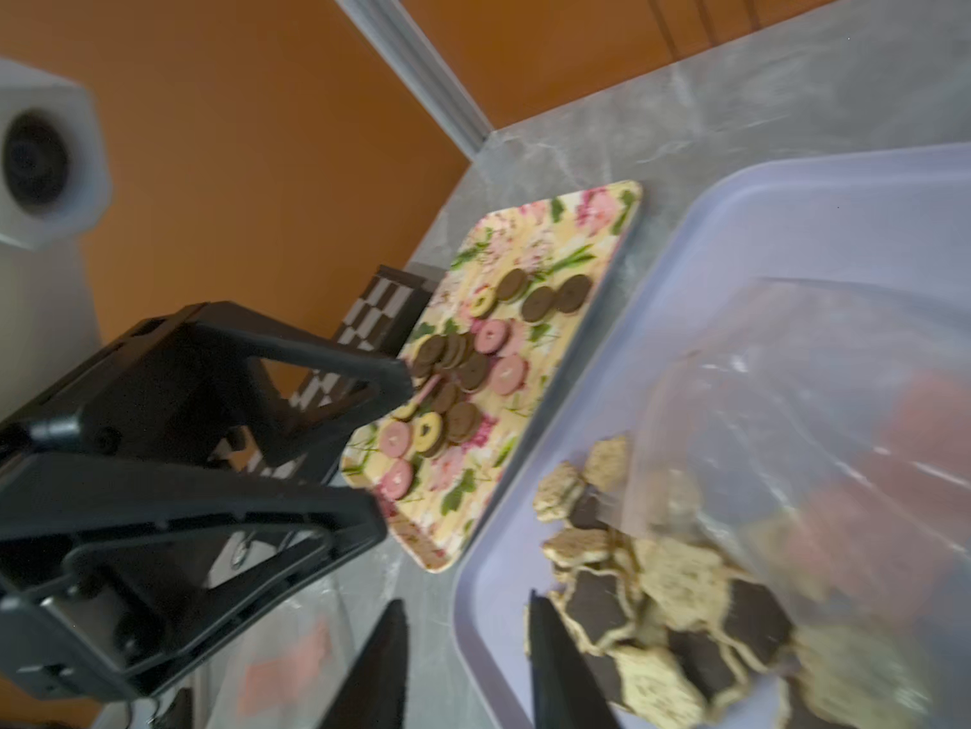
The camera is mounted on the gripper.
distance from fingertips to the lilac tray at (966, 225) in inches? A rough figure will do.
9 inches
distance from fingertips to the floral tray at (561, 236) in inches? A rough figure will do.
13 inches
